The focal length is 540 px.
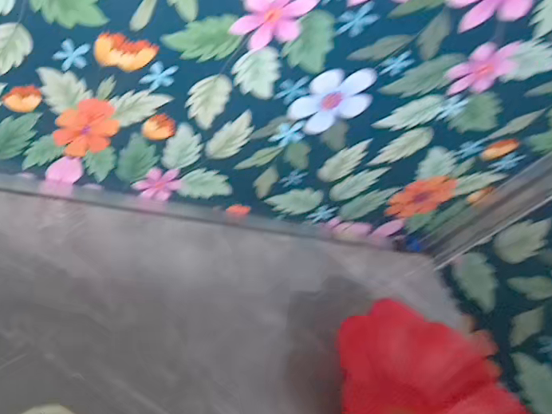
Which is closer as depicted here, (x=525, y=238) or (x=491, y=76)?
(x=491, y=76)

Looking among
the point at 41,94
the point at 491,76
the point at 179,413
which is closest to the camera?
the point at 41,94

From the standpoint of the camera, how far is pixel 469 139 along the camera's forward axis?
31.04 inches

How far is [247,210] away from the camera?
2.516ft

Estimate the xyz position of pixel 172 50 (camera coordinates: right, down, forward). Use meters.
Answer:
(-0.095, -0.141, 0.515)

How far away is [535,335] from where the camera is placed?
885 millimetres

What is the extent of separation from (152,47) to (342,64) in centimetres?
20.5

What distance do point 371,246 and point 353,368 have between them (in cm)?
23.9

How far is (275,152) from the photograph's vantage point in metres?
0.691

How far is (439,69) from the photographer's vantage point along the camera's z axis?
0.667m

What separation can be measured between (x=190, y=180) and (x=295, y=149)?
0.421 feet

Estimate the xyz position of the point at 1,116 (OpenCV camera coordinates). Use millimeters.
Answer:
(-271, -85, 495)

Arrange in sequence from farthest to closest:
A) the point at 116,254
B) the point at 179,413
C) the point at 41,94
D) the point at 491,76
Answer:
the point at 491,76 > the point at 116,254 > the point at 179,413 > the point at 41,94

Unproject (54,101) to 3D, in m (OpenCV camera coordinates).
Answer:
(-0.216, -0.098, 0.507)

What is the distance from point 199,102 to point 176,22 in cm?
10.8

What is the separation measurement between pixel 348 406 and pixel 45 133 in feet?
1.282

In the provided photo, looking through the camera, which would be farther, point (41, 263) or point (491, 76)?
point (491, 76)

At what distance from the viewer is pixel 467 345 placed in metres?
0.752

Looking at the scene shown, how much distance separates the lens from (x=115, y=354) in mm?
514

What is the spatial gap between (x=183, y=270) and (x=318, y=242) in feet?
0.751

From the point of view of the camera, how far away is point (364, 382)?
2.287 ft

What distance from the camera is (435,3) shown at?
1.928ft

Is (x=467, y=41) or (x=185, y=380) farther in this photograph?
(x=467, y=41)
